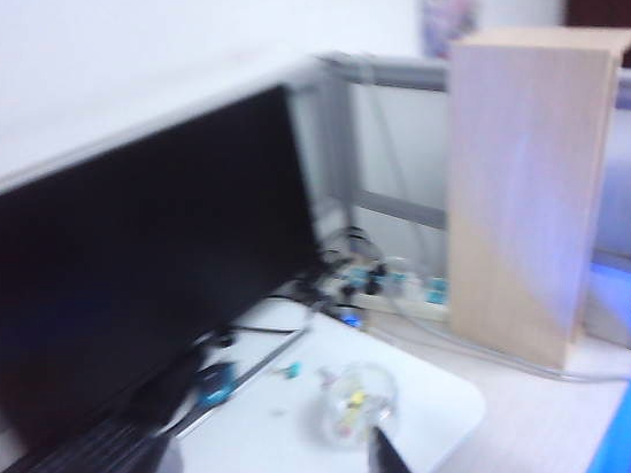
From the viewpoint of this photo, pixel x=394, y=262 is 1091 millimeters away.
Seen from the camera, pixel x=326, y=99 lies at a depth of 1015 millimeters.
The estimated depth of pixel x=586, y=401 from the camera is 785 millimeters.
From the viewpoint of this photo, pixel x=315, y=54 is 992 millimeters away.
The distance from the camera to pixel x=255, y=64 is 902 millimeters.
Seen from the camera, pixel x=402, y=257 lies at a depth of 1112 millimeters.
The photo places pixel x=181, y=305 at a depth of 752 millimeters.
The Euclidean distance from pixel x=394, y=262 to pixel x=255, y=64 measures 481 millimeters.
